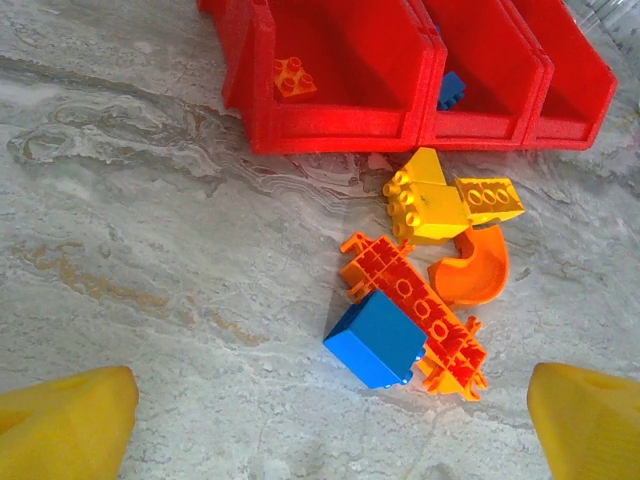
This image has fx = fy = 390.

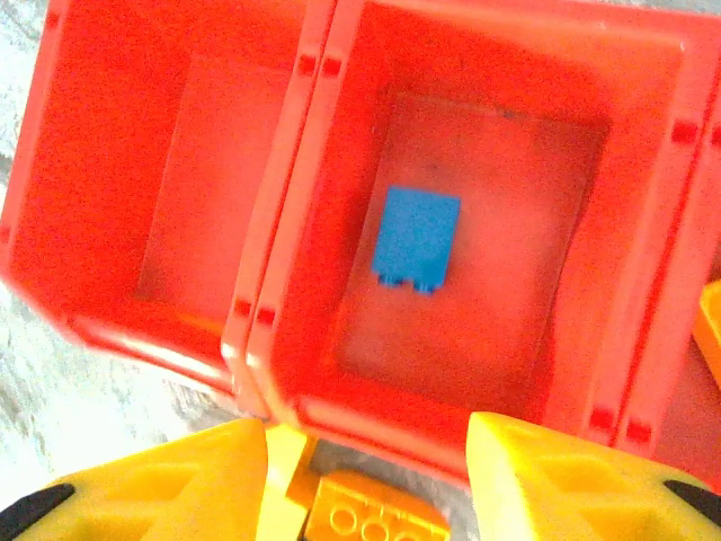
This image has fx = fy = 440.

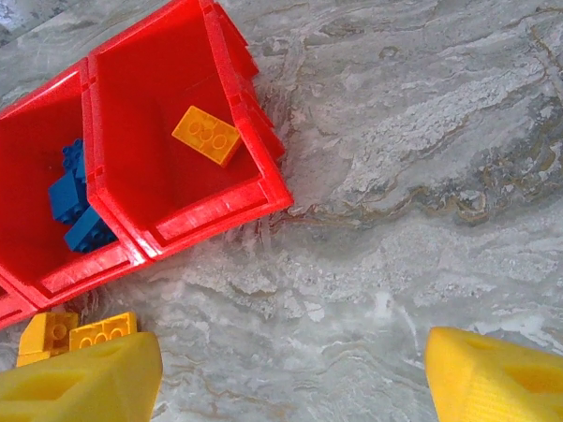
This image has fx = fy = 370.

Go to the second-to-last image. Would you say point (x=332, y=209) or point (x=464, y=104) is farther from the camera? Point (x=464, y=104).
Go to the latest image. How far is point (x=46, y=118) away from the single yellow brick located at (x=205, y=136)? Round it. 0.16 metres.
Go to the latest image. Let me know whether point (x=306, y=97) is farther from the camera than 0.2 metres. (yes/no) Yes.
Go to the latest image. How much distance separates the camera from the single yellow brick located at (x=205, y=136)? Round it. 0.31 metres.
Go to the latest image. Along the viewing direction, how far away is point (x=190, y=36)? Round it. 0.31 metres.
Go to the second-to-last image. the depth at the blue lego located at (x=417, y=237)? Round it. 0.19 metres.
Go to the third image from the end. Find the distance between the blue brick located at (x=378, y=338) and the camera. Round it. 0.20 metres.
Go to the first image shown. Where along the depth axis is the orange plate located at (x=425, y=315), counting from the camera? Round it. 0.23 metres.
